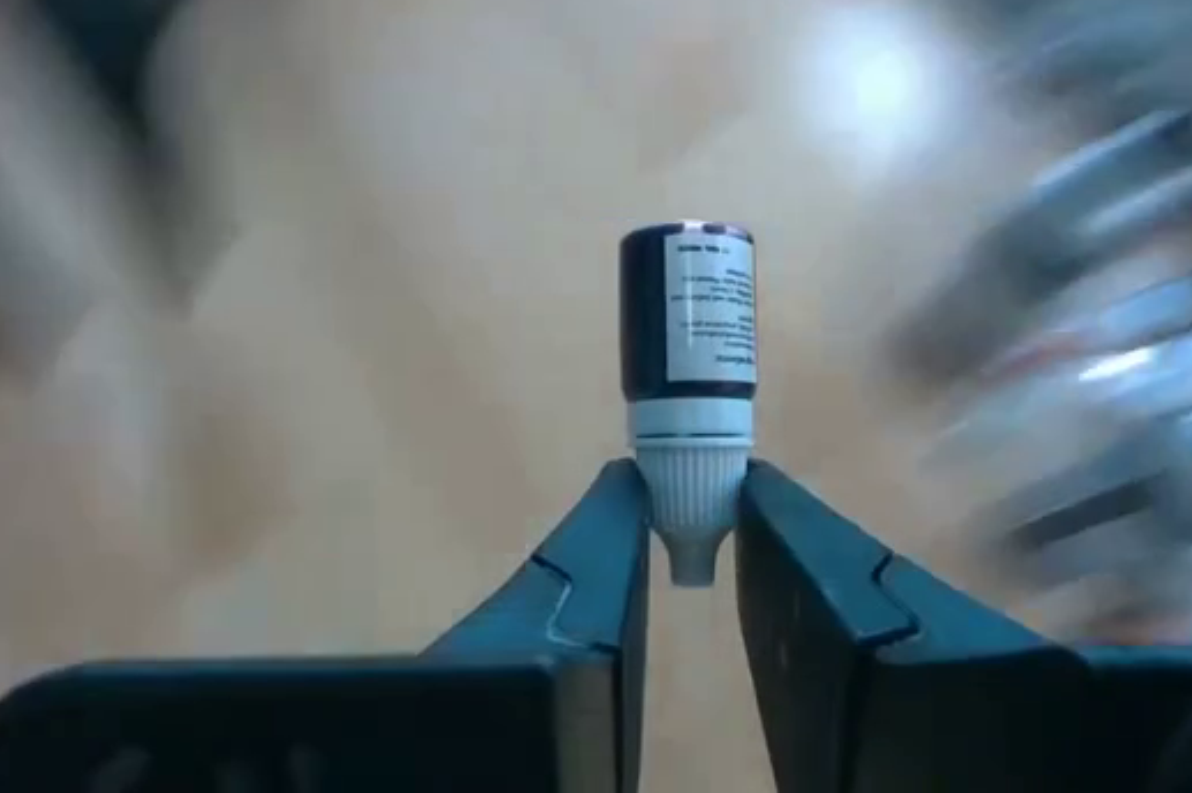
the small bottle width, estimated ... 1.6 cm.
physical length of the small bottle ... 4.6 cm.
